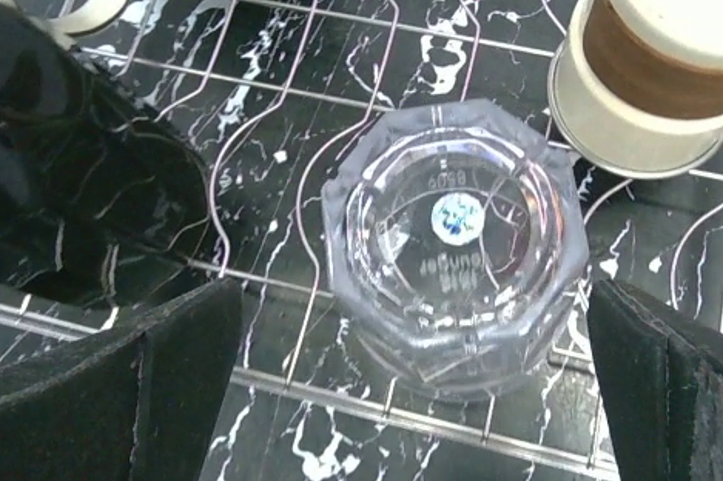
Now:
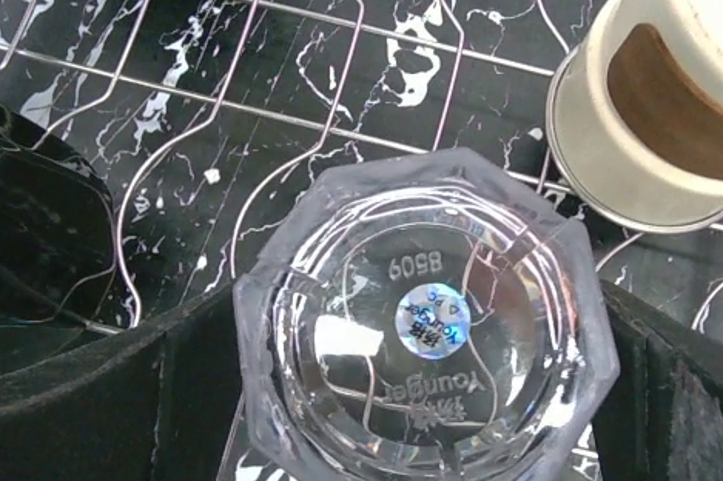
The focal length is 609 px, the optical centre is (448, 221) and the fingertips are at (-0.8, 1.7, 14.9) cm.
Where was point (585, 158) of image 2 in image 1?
[579, 118]
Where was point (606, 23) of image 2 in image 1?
[583, 4]
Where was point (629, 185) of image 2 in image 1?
[616, 137]
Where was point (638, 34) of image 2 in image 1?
[597, 5]
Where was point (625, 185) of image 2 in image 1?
[613, 138]
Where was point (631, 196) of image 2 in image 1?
[620, 147]
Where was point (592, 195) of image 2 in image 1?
[591, 151]
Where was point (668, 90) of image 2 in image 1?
[620, 43]
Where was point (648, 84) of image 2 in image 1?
[606, 41]
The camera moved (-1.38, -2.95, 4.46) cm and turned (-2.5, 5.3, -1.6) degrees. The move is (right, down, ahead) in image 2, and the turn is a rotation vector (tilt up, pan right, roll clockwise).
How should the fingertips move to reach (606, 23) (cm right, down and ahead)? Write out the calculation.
Same point in image 1: (583, 4)
Lens distortion: small
Corrected for the turn = (583, 4) rotated by (2.5, -5.3, 1.6) degrees = (533, -19)
Parallax in x = 533 - 606 = -73 px
Pixels from centre = 533 - 448 = 85 px
Depth = (focal length * move right - pixels from centre * move ahead) / parallax = (609 * (-1.38) - 85 * 4.46) / (-73) = (-840.42 - 379.1) / (-73) = -1219.52 / (-73) = 16.7 cm
Right of the camera = (x - centre x) * depth / focal length = (606 - 448) * 16.7 / 609 = 4.3 cm
Down from the camera = (y - centre y) * depth / focal length = (23 - 221) * 16.7 / 609 = -5.4 cm
From the fingertips = (right, down, depth) - fingertips = (4.3, -5.4, 16.7) - (-0.8, 1.7, 14.9) = (5.1, -7.1, 1.8) cm
Between the fingers? no
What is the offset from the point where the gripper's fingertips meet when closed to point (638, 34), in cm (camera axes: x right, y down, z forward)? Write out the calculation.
Same point in image 1: (597, 5)
Lens distortion: small
Corrected for the turn = (597, 5) rotated by (2.5, -5.3, 1.6) degrees = (547, -18)
Parallax in x = 547 - 638 = -91 px
Pixels from centre = 547 - 448 = 99 px
Depth = (focal length * move right - pixels from centre * move ahead) / parallax = (609 * (-1.38) - 99 * 4.46) / (-91) = (-840.42 - 441.54) / (-91) = -1281.96 / (-91) = 14.1 cm
Right of the camera = (x - centre x) * depth / focal length = (638 - 448) * 14.1 / 609 = 4.4 cm
Down from the camera = (y - centre y) * depth / focal length = (34 - 221) * 14.1 / 609 = -4.3 cm
From the fingertips = (right, down, depth) - fingertips = (4.4, -4.3, 14.1) - (-0.8, 1.7, 14.9) = (5.2, -6.0, -0.8) cm
Between the fingers? no
